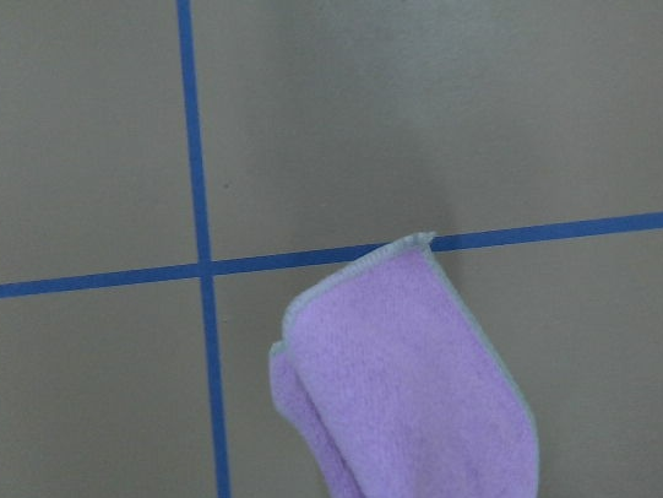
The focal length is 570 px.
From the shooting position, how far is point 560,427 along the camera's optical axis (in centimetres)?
36.1

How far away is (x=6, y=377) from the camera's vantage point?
0.437m

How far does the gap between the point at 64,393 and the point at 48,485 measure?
0.071 metres

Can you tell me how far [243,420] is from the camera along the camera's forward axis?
0.401 m

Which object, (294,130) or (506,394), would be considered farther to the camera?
(294,130)

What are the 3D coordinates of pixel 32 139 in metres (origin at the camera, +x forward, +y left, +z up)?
(0.434, 0.223, 0.082)

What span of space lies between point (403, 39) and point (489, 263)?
0.525 feet

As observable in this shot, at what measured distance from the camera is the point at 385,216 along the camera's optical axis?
384 millimetres

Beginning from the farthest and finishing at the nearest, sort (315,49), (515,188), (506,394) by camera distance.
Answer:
(315,49) → (515,188) → (506,394)

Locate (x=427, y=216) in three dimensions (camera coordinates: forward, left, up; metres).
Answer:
(0.378, -0.064, 0.022)

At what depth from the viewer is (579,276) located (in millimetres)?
360

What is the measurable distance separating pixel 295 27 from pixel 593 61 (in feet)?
0.651

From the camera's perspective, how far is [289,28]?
39.7cm

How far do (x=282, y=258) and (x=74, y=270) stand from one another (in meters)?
0.159

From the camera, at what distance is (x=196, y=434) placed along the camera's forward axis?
0.407 meters

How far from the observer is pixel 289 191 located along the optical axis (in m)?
0.396

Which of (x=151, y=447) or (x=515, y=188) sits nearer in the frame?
(x=515, y=188)

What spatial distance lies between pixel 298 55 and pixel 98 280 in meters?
0.217

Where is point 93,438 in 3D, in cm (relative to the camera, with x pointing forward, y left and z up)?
(42.3, 17.6, -14.0)

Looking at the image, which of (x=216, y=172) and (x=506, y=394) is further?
(x=216, y=172)

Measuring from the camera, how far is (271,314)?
398 mm

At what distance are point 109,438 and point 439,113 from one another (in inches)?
13.04

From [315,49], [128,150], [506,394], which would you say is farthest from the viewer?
[128,150]
